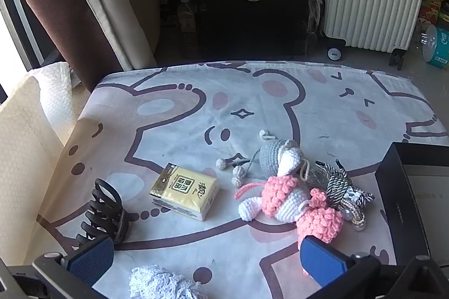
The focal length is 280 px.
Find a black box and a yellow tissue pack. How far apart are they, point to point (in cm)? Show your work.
Black box: pixel (434, 188), depth ≈ 33.2 cm
Yellow tissue pack: pixel (181, 190), depth ≈ 34.3 cm
Gap in the image plane ≈ 38.3 cm
Depth gap = 34.3 − 33.2 = 1.1 cm
Distance = √(gap in the image plane² + depth gap²) = √(38.3² + 1.1²) = 38.3 cm
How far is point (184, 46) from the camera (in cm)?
82.4
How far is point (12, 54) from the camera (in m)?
0.438
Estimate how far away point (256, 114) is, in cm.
45.4
